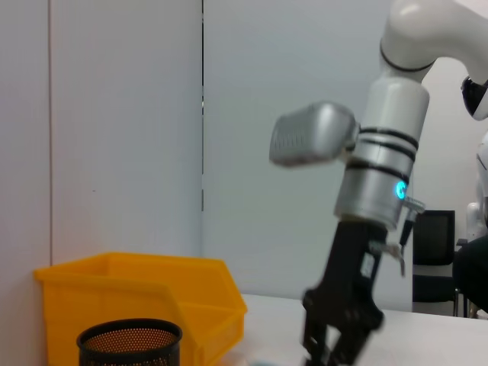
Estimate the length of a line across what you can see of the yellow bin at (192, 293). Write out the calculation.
Actual size ≈ 24.1 cm
Opposite edges: (43, 309), (246, 309)
Apparent size = 246 - 43 = 203 px
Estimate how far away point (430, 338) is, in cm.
66.9
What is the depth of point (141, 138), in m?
0.743
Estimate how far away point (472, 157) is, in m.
2.531
